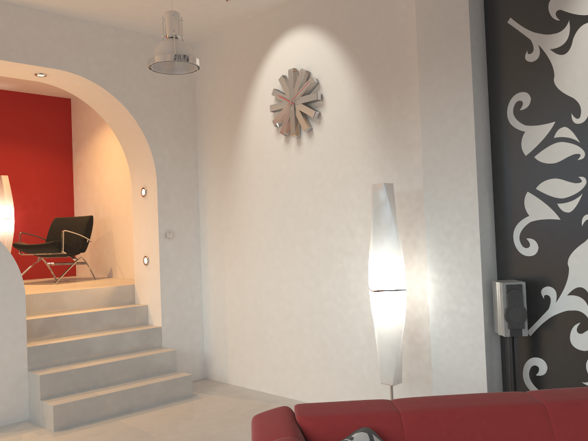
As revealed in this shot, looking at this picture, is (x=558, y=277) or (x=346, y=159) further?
(x=346, y=159)

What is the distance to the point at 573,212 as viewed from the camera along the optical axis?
11.9 feet

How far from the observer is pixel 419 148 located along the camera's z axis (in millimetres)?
4400

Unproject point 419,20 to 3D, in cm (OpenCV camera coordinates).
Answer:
(86, -137, 416)

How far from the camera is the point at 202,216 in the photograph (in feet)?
20.8

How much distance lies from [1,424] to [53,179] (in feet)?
13.7

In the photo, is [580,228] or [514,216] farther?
[514,216]

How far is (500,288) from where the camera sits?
3.71 m

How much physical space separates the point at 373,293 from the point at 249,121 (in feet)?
7.91

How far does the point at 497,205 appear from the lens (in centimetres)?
398

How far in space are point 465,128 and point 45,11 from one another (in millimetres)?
3777

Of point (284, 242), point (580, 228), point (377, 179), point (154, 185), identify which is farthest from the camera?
point (154, 185)

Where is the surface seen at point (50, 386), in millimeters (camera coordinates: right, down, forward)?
(-1986, 1356, 4955)

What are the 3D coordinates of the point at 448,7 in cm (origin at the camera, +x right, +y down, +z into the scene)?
(102, -140, 399)

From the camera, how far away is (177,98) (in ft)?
20.5

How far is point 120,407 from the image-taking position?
5101 mm

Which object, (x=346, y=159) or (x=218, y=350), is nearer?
(x=346, y=159)

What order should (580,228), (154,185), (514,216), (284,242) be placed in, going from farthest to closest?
(154,185)
(284,242)
(514,216)
(580,228)

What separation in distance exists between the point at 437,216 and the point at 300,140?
5.42 feet

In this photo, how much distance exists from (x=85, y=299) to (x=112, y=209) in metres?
1.98

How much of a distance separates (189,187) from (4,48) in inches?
83.6

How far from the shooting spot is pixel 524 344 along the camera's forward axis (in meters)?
3.86

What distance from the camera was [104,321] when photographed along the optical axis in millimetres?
5833
